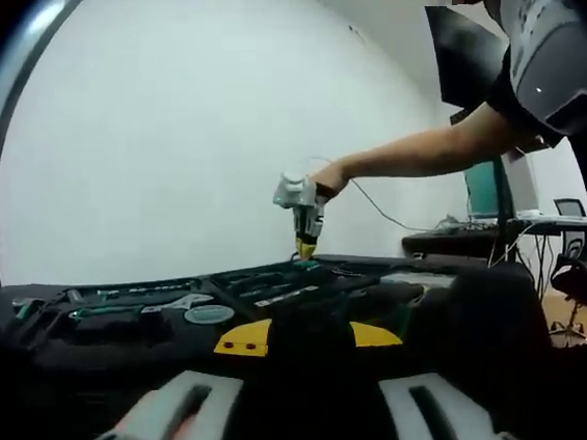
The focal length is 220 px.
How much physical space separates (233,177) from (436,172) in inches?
21.52

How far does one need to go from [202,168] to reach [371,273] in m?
0.524

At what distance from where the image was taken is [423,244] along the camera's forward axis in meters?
1.169

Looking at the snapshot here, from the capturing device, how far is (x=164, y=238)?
520 millimetres

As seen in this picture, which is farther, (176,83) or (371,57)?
(371,57)

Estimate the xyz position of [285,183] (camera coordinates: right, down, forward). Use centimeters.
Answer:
(-1.6, -6.9, 40.7)

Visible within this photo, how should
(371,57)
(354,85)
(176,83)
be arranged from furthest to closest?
(371,57) > (354,85) > (176,83)

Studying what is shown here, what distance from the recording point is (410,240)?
1237mm

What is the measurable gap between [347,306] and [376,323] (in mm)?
54

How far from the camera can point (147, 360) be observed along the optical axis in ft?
0.305

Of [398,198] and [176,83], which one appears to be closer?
[176,83]

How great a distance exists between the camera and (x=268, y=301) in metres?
0.262

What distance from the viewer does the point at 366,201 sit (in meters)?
1.024

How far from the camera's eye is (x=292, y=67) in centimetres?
79.2

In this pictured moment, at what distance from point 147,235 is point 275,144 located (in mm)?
509

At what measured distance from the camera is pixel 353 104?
1010 mm

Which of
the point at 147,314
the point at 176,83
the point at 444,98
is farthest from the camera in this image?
the point at 176,83

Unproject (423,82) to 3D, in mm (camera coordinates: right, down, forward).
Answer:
(1396, -1542, 1761)

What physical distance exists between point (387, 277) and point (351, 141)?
0.812 metres

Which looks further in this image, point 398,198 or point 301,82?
point 398,198

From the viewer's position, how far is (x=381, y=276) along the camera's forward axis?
33.4 centimetres

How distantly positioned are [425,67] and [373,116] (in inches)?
55.68

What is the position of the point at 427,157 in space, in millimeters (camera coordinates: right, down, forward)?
(232, -112, 322)
